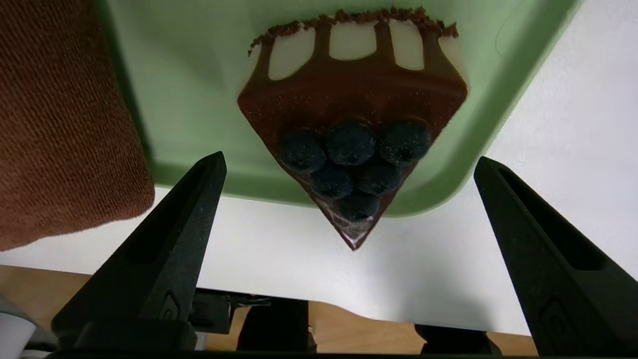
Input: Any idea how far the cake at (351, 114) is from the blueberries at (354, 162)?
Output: 1.5 cm
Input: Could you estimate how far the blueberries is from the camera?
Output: 10.1 cm
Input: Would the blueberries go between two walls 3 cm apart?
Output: yes
